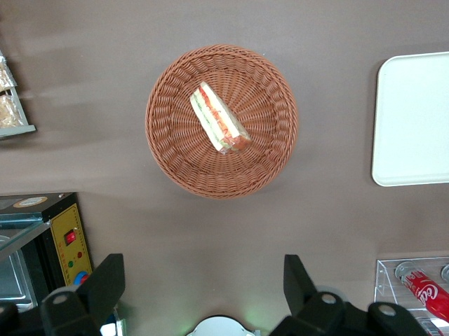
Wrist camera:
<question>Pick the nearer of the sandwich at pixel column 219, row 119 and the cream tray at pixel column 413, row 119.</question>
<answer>That would be the sandwich.</answer>
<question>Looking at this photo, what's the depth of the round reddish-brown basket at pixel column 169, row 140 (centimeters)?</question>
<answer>About 57 cm from the camera.</answer>
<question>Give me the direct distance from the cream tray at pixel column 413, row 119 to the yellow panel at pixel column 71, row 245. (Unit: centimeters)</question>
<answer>approx 78 cm</answer>
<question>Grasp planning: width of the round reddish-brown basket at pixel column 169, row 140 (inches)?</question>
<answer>I'd say 11 in.</answer>
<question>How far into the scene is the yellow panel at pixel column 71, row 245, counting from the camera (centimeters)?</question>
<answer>Depth: 60 cm.</answer>
